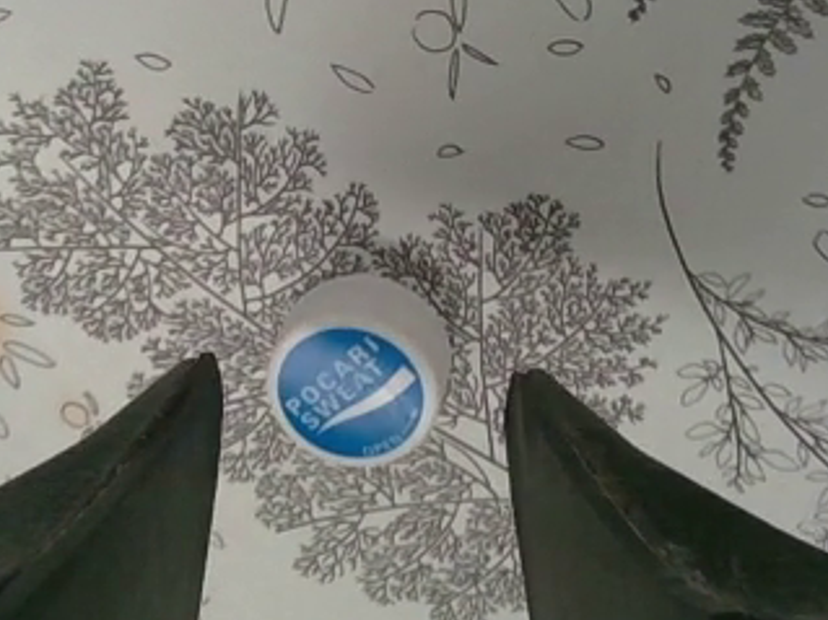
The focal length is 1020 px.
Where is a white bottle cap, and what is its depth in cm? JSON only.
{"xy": [349, 385], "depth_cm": 16.4}
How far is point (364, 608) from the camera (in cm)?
20.4
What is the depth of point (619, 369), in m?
0.176
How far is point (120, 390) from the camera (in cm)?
19.2
